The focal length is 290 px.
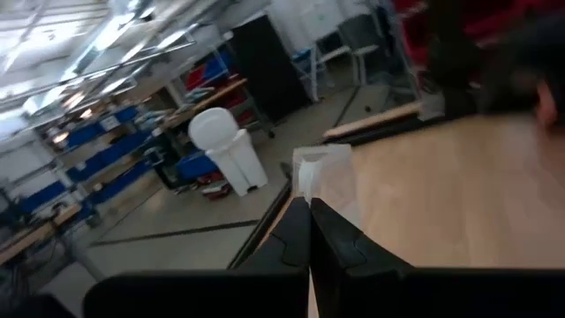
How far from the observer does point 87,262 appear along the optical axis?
85.27 inches

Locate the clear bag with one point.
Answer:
[315,180]

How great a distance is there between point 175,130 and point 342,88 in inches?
106.28

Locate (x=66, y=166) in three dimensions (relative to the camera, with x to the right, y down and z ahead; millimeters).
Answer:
(-3432, 79, 4461)

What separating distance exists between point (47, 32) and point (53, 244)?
12.434 feet

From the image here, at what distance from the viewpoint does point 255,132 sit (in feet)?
15.134

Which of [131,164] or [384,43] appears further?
[131,164]

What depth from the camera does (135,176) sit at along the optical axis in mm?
4633

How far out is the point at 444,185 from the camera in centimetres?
43.8

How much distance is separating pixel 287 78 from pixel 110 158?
10.104 feet

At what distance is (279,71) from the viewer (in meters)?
4.480

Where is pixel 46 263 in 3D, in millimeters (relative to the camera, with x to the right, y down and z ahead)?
(-1616, 694, 1920)

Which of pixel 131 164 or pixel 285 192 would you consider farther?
pixel 131 164

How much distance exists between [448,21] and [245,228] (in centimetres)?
203.2

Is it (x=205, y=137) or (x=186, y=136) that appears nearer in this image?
(x=205, y=137)

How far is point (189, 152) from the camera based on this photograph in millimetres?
3378

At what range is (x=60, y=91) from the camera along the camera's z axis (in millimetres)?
5241

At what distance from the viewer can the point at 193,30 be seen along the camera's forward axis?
5.699 m
